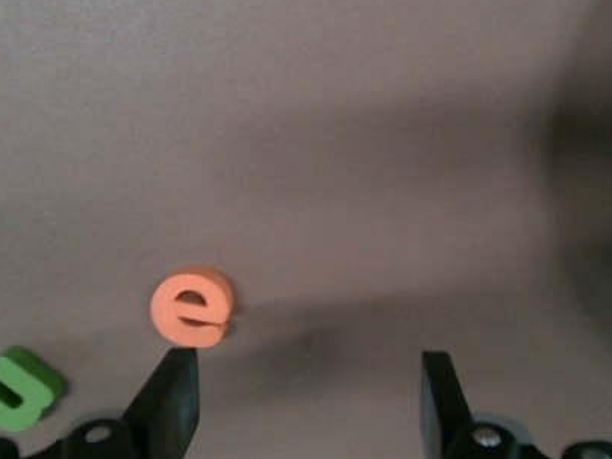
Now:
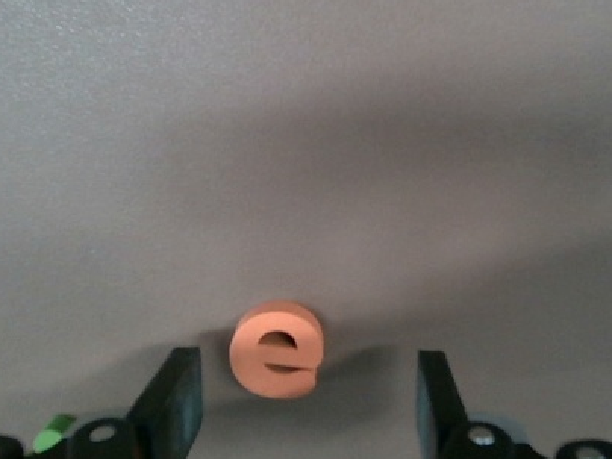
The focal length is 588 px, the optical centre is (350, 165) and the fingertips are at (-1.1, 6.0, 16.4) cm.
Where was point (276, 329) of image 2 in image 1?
[191, 289]
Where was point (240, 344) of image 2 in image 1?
[159, 298]
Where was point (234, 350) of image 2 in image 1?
[154, 303]
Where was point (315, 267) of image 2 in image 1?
[229, 241]
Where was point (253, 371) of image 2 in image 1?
[169, 322]
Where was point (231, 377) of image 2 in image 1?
[150, 325]
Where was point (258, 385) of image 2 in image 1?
[172, 334]
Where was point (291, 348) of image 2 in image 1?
[202, 306]
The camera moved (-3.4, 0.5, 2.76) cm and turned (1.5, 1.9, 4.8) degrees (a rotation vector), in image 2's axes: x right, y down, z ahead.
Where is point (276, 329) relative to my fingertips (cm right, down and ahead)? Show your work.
In image 1: (191, 289)
Lens distortion: small
Corrected for the turn = (191, 289) rotated by (-1.5, -1.9, -4.8) degrees = (181, 320)
Shift in x = 181 - 276 = -95 px
Pixels from centre = 181 - 350 = -169 px
Depth = (focal length · move right - pixels from centre · move ahead) / shift = (588 · (-3.4) - (-169) · 2.76) / (-95) = (-1999.2 - (-466.44)) / (-95) = -1532.76 / (-95) = 16.1 cm
Right of the camera = (x - centre x) · depth / focal length = (276 - 350) · 16.1 / 588 = -2.0 cm
Down from the camera = (y - centre y) · depth / focal length = (329 - 165) · 16.1 / 588 = 4.5 cm
Offset = (right, down, depth) - fingertips = (-2.0, 4.5, 16.1) - (-1.1, 6.0, 16.4) = (-0.9, -1.5, -0.3) cm
Between the fingers? maybe
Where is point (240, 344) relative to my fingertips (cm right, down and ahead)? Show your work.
In image 1: (159, 298)
Lens distortion: small
Corrected for the turn = (159, 298) rotated by (-1.5, -1.9, -4.8) degrees = (149, 333)
Shift in x = 149 - 240 = -91 px
Pixels from centre = 149 - 350 = -201 px
Depth = (focal length · move right - pixels from centre · move ahead) / shift = (588 · (-3.4) - (-201) · 2.76) / (-91) = (-1999.2 - (-554.76)) / (-91) = -1444.44 / (-91) = 15.9 cm
Right of the camera = (x - centre x) · depth / focal length = (240 - 350) · 15.9 / 588 = -3.0 cm
Down from the camera = (y - centre y) · depth / focal length = (344 - 165) · 15.9 / 588 = 4.8 cm
Offset = (right, down, depth) - fingertips = (-3.0, 4.8, 15.9) - (-1.1, 6.0, 16.4) = (-1.9, -1.2, -0.5) cm
Between the fingers? maybe
